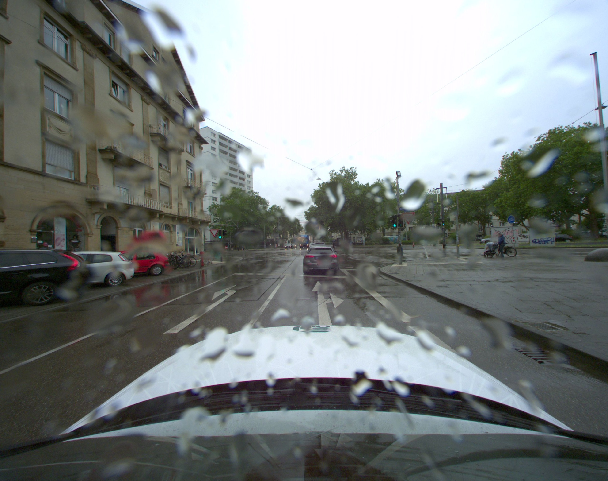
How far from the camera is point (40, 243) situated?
12.2 m

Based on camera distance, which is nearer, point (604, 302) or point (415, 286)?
point (604, 302)

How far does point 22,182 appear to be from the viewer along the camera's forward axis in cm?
1132

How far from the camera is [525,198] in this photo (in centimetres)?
4347

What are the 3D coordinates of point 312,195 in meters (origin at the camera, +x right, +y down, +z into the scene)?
(1.37, -13.78, 72.90)

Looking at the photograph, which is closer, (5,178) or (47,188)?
(5,178)

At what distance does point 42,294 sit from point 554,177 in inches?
2486

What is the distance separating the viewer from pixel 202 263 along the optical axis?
1749cm

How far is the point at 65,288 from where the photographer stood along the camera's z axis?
724 cm

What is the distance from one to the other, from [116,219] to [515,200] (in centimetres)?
6196

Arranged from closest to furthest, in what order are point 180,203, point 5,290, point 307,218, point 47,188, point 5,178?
point 5,290, point 5,178, point 47,188, point 180,203, point 307,218

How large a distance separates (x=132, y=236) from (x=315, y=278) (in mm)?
16427

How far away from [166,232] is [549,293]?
27.1m

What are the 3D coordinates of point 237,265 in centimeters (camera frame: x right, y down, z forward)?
(-1667, 620, 5394)

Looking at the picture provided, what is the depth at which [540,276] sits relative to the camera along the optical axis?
7.19m

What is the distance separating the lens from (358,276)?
33.1ft

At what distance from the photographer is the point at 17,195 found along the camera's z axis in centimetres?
1113

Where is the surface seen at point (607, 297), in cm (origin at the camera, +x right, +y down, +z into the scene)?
(615, 119, 467)

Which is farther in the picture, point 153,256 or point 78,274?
point 153,256

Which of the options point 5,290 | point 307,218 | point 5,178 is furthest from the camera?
point 307,218

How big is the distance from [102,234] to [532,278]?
959 inches

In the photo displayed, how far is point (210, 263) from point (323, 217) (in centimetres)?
3785

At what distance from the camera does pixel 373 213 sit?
176 feet
